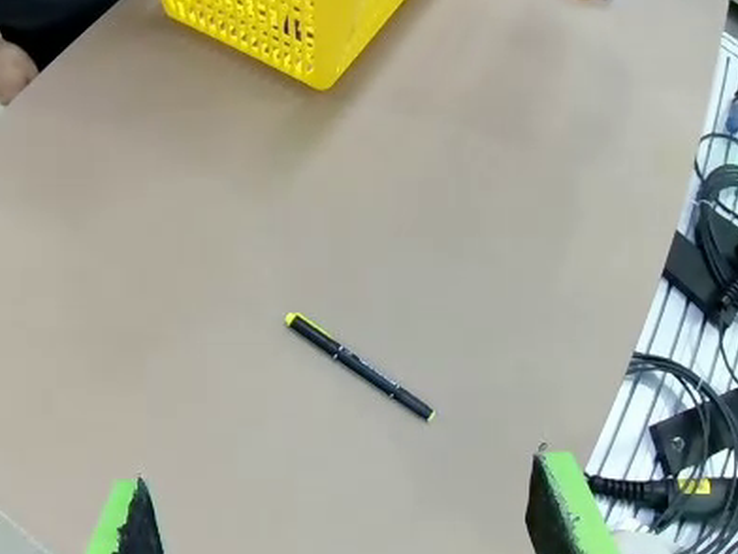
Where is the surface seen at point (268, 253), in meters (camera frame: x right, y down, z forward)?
(-0.080, -0.019, 0.540)

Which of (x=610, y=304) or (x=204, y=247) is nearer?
(x=204, y=247)

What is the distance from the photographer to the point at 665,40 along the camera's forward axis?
734 millimetres

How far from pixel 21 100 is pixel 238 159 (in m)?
0.22

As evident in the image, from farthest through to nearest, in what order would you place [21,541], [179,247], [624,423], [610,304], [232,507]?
[21,541], [624,423], [610,304], [179,247], [232,507]

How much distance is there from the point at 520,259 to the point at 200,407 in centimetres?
29.1

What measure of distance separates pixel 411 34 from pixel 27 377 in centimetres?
48.3

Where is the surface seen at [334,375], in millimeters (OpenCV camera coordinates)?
(-25, 74, 508)

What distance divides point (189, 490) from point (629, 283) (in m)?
0.41

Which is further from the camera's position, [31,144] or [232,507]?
[31,144]

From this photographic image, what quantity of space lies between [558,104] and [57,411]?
1.764ft

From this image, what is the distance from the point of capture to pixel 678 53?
0.73 m

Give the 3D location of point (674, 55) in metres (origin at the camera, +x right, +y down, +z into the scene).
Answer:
(0.366, -0.257, 0.725)

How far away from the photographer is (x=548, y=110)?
649 millimetres

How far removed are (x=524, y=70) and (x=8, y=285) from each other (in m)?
0.53

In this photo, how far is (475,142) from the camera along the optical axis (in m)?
0.62

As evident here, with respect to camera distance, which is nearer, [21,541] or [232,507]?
[232,507]

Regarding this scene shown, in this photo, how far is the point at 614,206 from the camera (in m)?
0.61

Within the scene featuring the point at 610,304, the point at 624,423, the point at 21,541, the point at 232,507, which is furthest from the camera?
the point at 21,541

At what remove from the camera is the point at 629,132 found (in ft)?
2.16

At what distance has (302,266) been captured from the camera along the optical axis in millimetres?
540

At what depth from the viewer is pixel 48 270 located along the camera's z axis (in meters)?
0.51

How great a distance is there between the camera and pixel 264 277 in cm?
53.1
